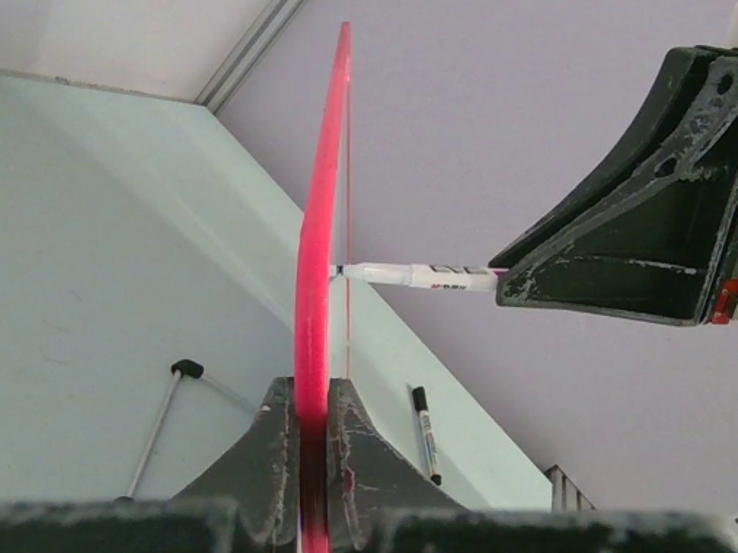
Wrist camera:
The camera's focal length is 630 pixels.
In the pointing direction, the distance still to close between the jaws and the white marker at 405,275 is 0.104 m.
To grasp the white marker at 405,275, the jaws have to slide right.
